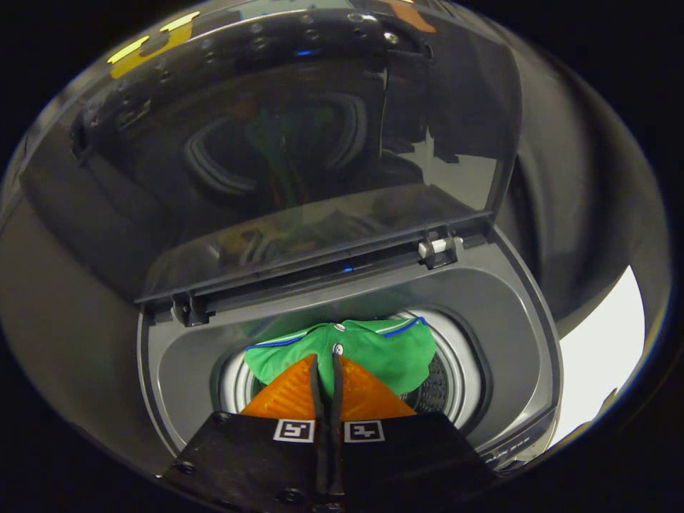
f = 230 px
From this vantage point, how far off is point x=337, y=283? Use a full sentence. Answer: The photo places point x=337, y=283 at a depth of 20.8 centimeters.
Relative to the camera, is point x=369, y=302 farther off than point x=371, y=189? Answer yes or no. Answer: Yes
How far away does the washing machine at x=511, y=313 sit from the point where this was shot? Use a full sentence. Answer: The camera is separated from the washing machine at x=511, y=313 by 16.4 centimeters.
